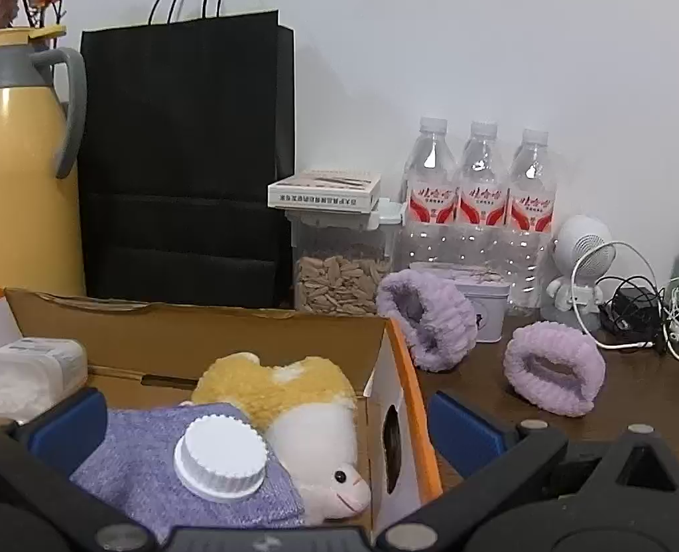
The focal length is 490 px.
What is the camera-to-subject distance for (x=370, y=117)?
0.580m

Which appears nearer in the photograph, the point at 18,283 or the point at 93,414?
the point at 93,414

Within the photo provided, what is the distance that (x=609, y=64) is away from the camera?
531 millimetres

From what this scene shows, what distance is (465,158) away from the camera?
1.854 ft

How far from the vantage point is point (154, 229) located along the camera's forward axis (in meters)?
0.522

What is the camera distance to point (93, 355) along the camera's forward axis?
36.6cm

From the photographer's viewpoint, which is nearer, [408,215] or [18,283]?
[18,283]

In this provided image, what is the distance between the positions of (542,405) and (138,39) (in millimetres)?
548

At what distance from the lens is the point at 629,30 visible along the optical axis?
0.515 metres

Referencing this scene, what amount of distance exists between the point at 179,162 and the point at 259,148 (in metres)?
0.094

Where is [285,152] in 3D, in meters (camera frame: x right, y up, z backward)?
(-0.055, 0.130, -0.510)

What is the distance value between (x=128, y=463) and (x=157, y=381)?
18.9 centimetres

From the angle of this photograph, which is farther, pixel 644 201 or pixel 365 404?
pixel 644 201

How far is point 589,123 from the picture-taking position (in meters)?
0.557

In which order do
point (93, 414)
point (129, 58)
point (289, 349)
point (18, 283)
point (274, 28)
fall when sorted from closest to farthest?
point (93, 414) → point (289, 349) → point (18, 283) → point (274, 28) → point (129, 58)

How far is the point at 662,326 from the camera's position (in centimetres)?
51.0

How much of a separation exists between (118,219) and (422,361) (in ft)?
1.207

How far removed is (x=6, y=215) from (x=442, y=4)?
541 millimetres

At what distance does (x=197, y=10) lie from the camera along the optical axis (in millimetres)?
552

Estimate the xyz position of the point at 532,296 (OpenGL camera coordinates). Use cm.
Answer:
(24.1, -2.5, -57.9)

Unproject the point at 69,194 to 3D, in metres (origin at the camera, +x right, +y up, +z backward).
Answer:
(-0.263, 0.081, -0.430)

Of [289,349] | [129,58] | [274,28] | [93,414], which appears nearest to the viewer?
[93,414]

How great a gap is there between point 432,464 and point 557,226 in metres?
0.486
